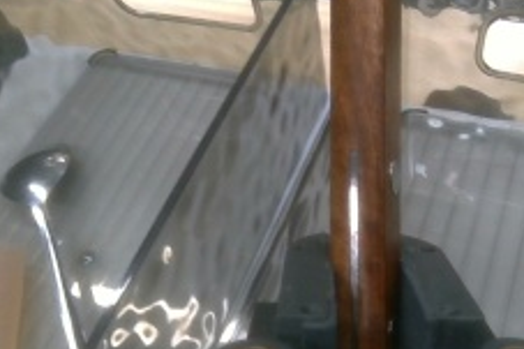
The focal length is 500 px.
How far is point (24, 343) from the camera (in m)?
0.21
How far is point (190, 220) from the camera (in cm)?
15.7
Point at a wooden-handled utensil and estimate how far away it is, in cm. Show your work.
Location: (363, 139)
Opposite edges: (331, 180), (393, 180)
Size in the image = 393 - 331 = 62 px
Real size ≈ 1.1 cm
Depth = focal length * real size / size in the image = 500 * 1.1 / 62 = 8.9 cm
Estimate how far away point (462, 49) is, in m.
0.21
